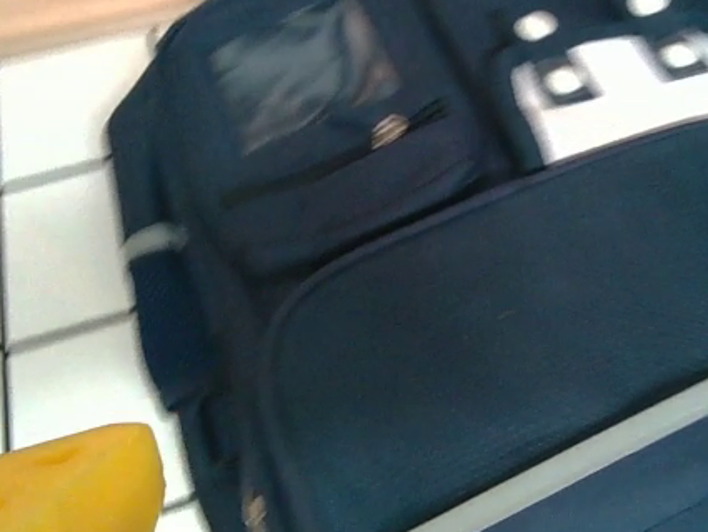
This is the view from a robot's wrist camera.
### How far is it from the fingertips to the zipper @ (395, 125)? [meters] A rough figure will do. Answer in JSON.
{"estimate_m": 0.22}

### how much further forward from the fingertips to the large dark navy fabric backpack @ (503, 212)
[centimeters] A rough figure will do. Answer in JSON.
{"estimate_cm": 16}

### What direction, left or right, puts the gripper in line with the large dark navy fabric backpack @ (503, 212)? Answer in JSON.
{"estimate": "right"}

